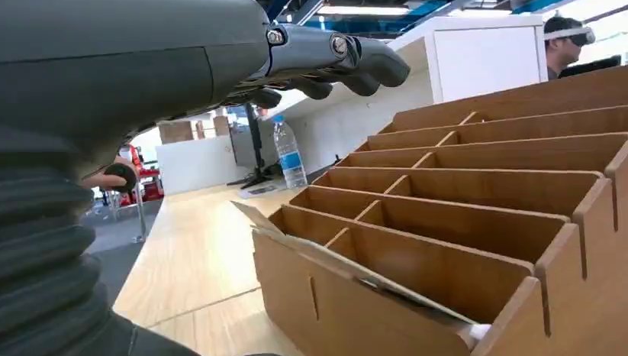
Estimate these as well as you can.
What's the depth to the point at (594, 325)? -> In this image, the depth of the point at (594, 325) is roughly 106 millimeters.
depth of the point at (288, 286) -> Relative to the camera, the point at (288, 286) sits at a depth of 190 millimeters.
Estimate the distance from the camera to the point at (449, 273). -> From where the picture was taken, the point at (449, 273) is about 120 millimeters away.
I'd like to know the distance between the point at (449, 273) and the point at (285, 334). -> The segment joining the point at (449, 273) and the point at (285, 334) has a length of 136 millimeters.
